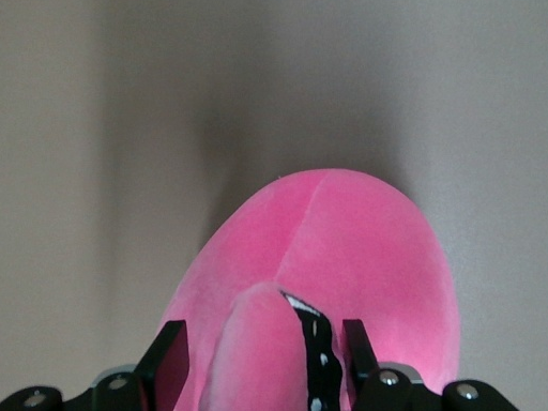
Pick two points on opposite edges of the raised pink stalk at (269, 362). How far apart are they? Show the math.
Actual span ≈ 2.7 cm
Endpoints: (212, 362), (305, 362)
Span in the image = 305 − 212 = 93 px
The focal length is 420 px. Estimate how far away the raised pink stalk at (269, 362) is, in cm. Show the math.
Distance from the camera = focal length × actual span / span in the image = 420 × 2.7 / 93 = 12.2 cm
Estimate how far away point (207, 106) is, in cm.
30.0
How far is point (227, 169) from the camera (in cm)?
29.6
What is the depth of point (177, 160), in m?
0.304
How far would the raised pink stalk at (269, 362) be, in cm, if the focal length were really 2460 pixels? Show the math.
Distance from the camera = focal length × actual span / span in the image = 2460 × 2.7 / 93 = 71.4 cm
